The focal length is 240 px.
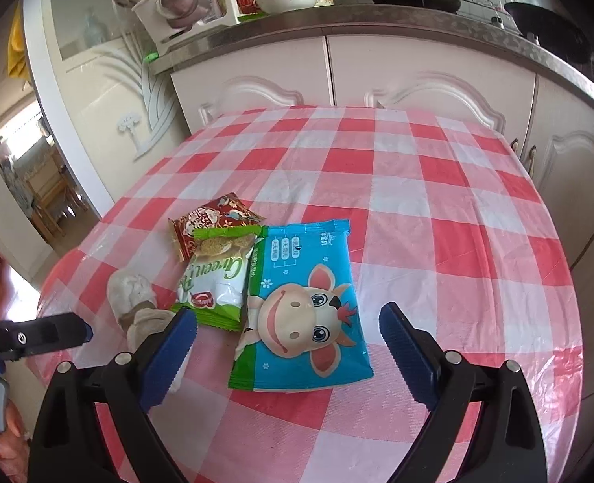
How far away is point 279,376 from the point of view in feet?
0.366

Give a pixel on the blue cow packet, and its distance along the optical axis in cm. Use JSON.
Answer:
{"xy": [302, 303], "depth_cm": 13.3}

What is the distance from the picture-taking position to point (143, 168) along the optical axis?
0.547 meters

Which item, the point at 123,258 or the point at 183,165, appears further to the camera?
the point at 183,165

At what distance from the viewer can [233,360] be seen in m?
0.133

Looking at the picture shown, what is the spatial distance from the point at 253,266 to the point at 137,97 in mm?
629

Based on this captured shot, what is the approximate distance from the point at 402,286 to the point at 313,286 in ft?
0.201

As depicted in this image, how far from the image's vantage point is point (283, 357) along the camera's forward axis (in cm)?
11.7

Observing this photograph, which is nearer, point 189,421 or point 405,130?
point 189,421

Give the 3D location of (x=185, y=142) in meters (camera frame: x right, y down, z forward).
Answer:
(-0.220, -0.196, 0.411)

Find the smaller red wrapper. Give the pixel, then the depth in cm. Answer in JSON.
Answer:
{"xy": [209, 219], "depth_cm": 19.8}

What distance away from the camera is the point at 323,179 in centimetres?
23.9

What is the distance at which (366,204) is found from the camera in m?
0.205

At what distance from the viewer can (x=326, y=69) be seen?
359 millimetres

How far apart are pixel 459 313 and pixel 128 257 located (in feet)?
0.987

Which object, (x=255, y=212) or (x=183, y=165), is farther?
(x=183, y=165)

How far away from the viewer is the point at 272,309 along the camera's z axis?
0.134 metres

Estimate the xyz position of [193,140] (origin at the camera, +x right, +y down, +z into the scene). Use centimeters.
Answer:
(-19.8, -19.6, 40.5)

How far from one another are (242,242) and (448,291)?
0.147 meters
